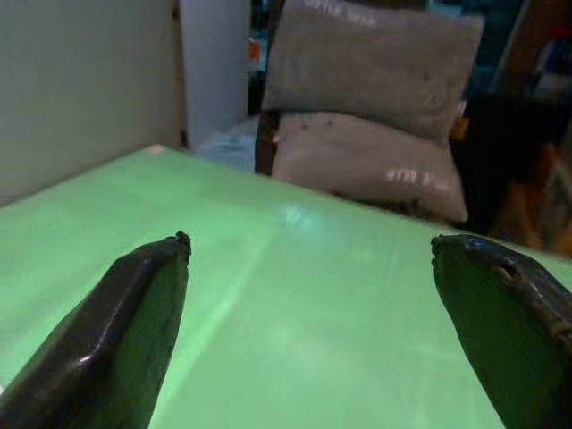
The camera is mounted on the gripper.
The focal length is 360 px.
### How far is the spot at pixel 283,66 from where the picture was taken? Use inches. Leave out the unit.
32.5

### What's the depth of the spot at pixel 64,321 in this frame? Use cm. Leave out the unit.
6.4

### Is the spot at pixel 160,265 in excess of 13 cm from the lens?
nope

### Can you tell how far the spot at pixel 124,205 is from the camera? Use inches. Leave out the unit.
18.1

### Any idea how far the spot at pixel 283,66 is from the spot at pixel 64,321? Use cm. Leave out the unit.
83.9

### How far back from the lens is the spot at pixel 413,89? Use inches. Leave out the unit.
32.1

